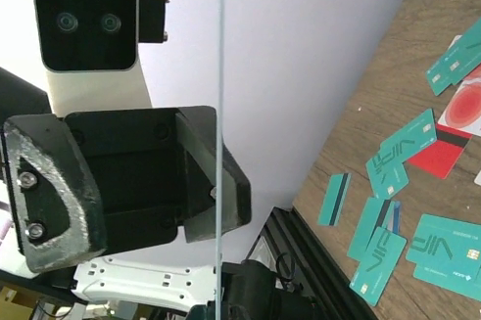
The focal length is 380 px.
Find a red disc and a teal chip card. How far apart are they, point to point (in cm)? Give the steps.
Red disc: at (466, 106), depth ≈ 41.4 cm
Teal chip card: at (380, 259), depth ≈ 45.3 cm
Difference in the image plane ≈ 19.2 cm
Depth difference = 45.3 - 41.4 = 3.9 cm
Distance = sqrt(difference in the image plane^2 + depth difference^2) = sqrt(19.2^2 + 3.9^2) = 19.6 cm
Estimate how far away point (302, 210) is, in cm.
68.6
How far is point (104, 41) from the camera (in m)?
0.173
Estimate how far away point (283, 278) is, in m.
0.628
